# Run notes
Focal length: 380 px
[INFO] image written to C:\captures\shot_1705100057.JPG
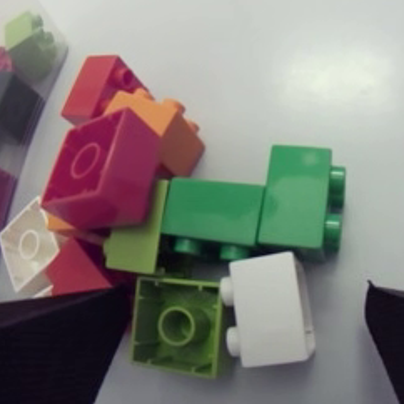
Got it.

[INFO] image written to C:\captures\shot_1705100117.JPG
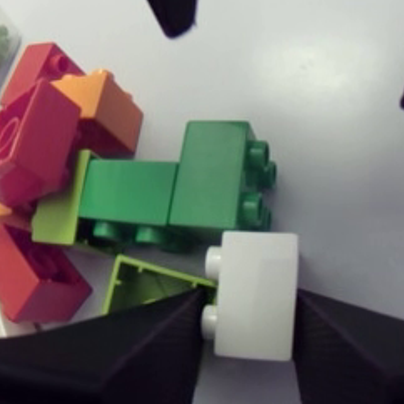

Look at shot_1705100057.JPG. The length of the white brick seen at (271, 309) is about 3.1 cm.
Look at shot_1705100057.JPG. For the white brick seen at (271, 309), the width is 2.1 cm.
